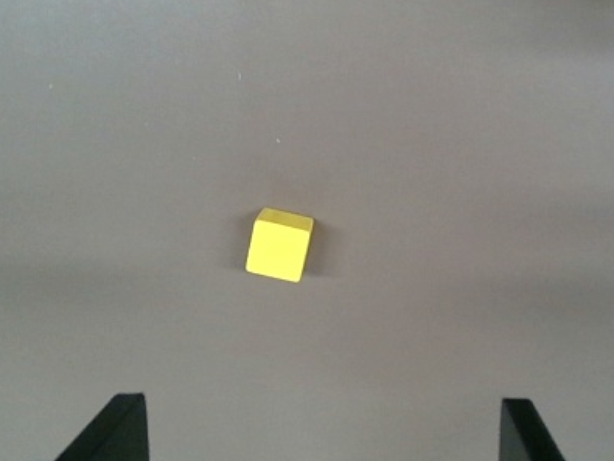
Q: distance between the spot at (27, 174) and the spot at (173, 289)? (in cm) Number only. 17.5
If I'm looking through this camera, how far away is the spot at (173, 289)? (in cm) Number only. 61.4
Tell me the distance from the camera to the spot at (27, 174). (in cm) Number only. 59.5
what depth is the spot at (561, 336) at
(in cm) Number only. 59.0
